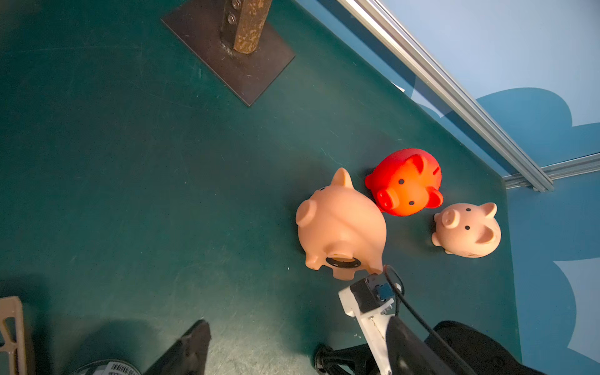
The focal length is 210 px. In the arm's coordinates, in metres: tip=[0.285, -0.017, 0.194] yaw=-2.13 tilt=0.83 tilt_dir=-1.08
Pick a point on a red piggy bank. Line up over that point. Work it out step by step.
Red piggy bank: pixel (403, 182)
Where the gripper would land: (224, 273)
Offset right in the picture: about 0.246 m
Offset up in the picture: about 0.118 m
Picture right, in the arm's axes = (cos(yaw), sin(yaw)) = (cos(-2.13), sin(-2.13)) = (-0.531, -0.848)
Picture up, in the arm's axes = (-sin(yaw), cos(yaw)) = (0.848, -0.531)
Move = offset right * picture right + offset up * picture up = 0.246 * (-0.531, -0.848) + 0.118 * (0.848, -0.531) = (-0.031, -0.271) m
Goal = tip + move = (0.285, -0.017) + (-0.031, -0.271) = (0.254, -0.288) m
Length of the move = sqrt((-0.031)^2 + (-0.271)^2) = 0.273 m
Lined up before the move (within 0.02 m)? 0.273 >= 0.02, so no
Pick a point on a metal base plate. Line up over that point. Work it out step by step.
Metal base plate: pixel (247, 72)
Where the gripper would land: (224, 273)
Offset right in the picture: about 0.012 m
Offset up in the picture: about 0.265 m
Picture right, in the arm's axes = (cos(yaw), sin(yaw)) = (cos(-2.13), sin(-2.13)) = (-0.531, -0.848)
Picture up, in the arm's axes = (-sin(yaw), cos(yaw)) = (0.848, -0.531)
Move = offset right * picture right + offset up * picture up = 0.012 * (-0.531, -0.848) + 0.265 * (0.848, -0.531) = (0.218, -0.151) m
Goal = tip + move = (0.285, -0.017) + (0.218, -0.151) = (0.503, -0.168) m
Length of the move = sqrt(0.218^2 + (-0.151)^2) = 0.265 m
Lined up before the move (within 0.02 m)? 0.265 >= 0.02, so no
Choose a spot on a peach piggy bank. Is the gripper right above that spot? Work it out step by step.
Peach piggy bank: pixel (340, 222)
Where the gripper would land: (224, 273)
Offset right in the picture: about 0.109 m
Offset up in the picture: about 0.054 m
Picture right, in the arm's axes = (cos(yaw), sin(yaw)) = (cos(-2.13), sin(-2.13)) = (-0.531, -0.848)
Picture up, in the arm's axes = (-sin(yaw), cos(yaw)) = (0.848, -0.531)
Move = offset right * picture right + offset up * picture up = 0.109 * (-0.531, -0.848) + 0.054 * (0.848, -0.531) = (-0.012, -0.121) m
Goal = tip + move = (0.285, -0.017) + (-0.012, -0.121) = (0.273, -0.138) m
Length of the move = sqrt((-0.012)^2 + (-0.121)^2) = 0.122 m
Lined up (within 0.02 m)? 0.122 >= 0.02, so no
